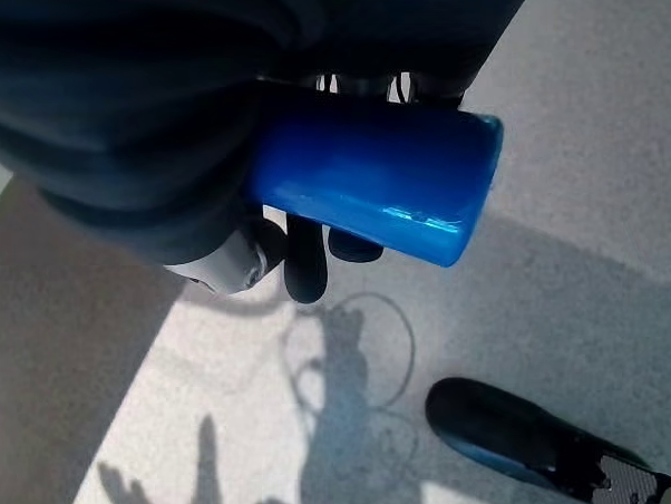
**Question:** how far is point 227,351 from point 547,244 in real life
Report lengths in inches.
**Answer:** about 17.1 inches

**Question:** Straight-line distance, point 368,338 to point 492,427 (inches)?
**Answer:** about 6.4 inches

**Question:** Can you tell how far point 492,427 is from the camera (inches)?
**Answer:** about 15.2 inches

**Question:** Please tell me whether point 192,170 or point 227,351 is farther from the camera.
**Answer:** point 227,351

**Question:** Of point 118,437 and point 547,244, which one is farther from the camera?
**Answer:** point 547,244

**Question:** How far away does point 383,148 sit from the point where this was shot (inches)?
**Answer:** about 3.4 inches

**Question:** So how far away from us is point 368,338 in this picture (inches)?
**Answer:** about 17.2 inches

